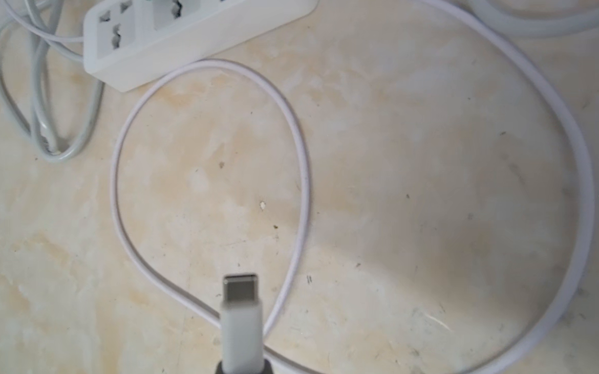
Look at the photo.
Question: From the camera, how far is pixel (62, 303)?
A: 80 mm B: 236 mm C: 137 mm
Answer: B

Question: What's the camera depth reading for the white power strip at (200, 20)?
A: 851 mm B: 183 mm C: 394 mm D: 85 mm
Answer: B

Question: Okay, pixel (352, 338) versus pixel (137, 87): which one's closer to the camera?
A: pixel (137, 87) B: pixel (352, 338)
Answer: B

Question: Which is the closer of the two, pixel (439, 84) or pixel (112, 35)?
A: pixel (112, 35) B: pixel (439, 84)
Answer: B

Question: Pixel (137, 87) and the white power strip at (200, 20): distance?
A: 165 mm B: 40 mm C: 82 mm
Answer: C

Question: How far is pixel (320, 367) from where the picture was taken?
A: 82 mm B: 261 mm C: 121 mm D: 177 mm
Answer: D

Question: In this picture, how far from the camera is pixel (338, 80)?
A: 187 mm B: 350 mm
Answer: A

